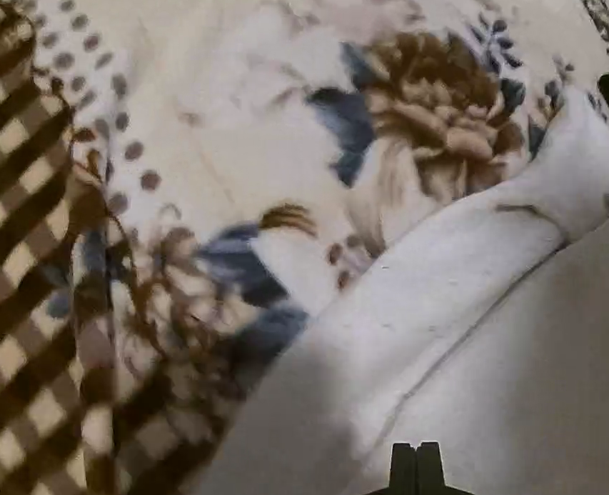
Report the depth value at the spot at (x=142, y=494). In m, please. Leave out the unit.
0.167
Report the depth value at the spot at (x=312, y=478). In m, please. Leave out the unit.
0.189
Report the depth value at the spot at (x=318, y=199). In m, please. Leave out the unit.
0.242
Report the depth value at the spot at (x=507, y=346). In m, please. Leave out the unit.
0.246
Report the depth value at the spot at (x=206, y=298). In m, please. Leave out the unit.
0.205
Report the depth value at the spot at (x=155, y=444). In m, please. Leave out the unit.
0.178
